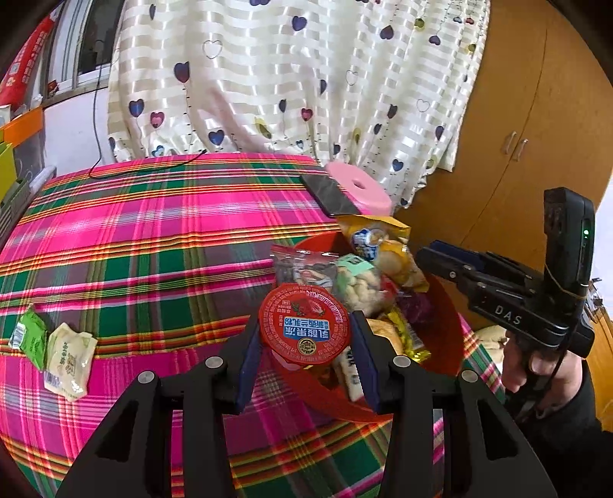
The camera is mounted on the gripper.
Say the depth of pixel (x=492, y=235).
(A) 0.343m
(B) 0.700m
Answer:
B
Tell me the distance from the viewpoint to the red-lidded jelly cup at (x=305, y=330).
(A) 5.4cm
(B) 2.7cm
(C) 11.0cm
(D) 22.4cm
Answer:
C
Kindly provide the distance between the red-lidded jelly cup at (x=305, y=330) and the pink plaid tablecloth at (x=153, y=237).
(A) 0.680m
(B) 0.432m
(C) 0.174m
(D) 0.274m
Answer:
D
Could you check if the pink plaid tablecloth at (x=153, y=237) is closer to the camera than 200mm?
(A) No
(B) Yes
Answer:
A
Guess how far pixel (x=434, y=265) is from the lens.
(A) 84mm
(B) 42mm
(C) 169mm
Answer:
C
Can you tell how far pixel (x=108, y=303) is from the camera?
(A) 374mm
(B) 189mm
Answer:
B
